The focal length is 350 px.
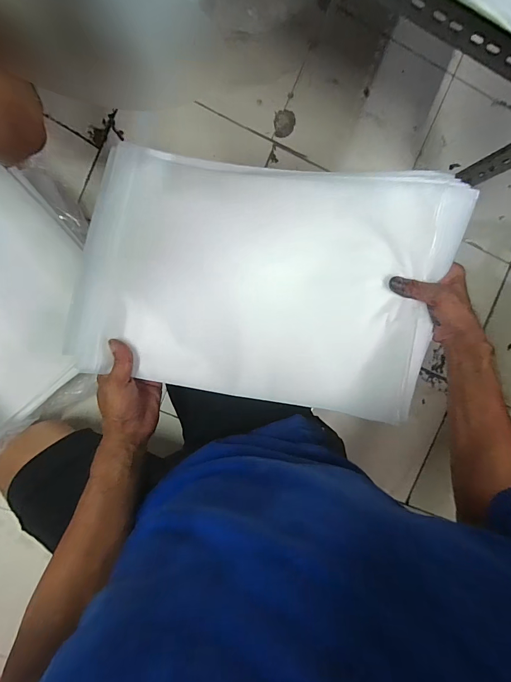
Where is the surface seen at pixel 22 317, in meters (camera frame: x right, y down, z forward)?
(-0.426, -0.042, 0.632)

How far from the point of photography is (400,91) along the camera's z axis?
710 mm

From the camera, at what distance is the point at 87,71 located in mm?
546

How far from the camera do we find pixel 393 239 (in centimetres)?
43.1

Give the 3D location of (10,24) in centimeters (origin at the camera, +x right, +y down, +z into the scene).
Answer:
(-32.3, -41.7, 45.7)

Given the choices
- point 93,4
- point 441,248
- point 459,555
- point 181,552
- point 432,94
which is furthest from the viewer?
point 432,94

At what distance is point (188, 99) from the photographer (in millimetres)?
640

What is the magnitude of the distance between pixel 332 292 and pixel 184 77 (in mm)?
496

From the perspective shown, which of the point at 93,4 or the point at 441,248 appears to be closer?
the point at 441,248

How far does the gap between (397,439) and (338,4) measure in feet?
2.968

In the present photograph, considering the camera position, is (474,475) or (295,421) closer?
(474,475)

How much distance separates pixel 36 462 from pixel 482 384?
64.9 centimetres

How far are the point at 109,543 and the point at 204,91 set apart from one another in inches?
28.93

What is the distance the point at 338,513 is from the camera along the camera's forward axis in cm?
23.2

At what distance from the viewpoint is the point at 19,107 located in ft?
1.270

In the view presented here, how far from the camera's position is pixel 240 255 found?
0.460 m

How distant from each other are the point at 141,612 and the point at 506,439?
39.3 cm

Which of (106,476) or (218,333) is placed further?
(218,333)

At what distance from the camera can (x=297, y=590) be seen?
180 mm

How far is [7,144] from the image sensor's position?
39.2cm

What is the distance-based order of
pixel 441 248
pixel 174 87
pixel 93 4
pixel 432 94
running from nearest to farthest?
pixel 441 248 < pixel 93 4 < pixel 174 87 < pixel 432 94

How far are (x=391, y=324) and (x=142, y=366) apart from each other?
319mm

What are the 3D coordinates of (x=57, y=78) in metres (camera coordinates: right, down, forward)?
(-0.300, -0.397, 0.525)
